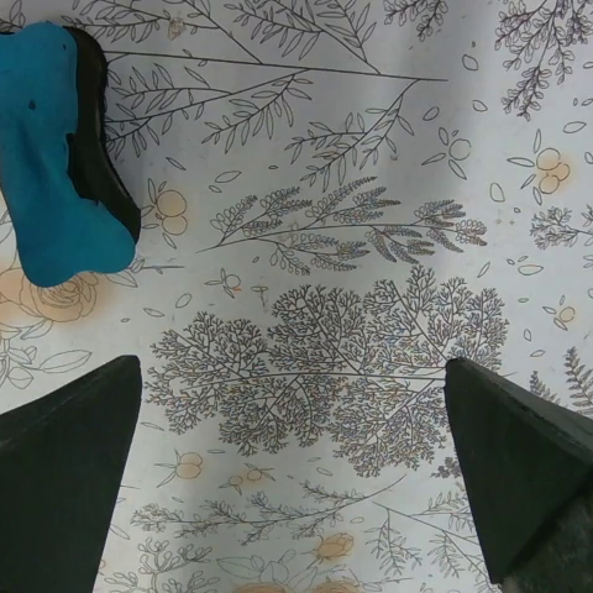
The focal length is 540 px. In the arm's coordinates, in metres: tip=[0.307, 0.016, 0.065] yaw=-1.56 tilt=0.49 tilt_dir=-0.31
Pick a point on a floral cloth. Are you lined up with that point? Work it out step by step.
Floral cloth: at (494, 182)
Where the gripper would land: (266, 282)
Gap right in the image ≈ 0.088 m
Gap up in the image ≈ 0.035 m
Image right, in the arm's axes = (cos(yaw), sin(yaw)) = (cos(-1.56), sin(-1.56)) = (0.011, -1.000)
Image up, in the arm's axes = (-sin(yaw), cos(yaw)) = (1.000, 0.011)
Move = gap right * image right + gap up * image up = 0.088 * (0.011, -1.000) + 0.035 * (1.000, 0.011) = (0.036, -0.088) m
Target = tip + move = (0.307, 0.016) + (0.036, -0.088) = (0.343, -0.072) m
Length of the move = sqrt(0.036^2 + (-0.088)^2) = 0.095 m
Lined up (within 0.02 m)? 0.095 >= 0.02, so no
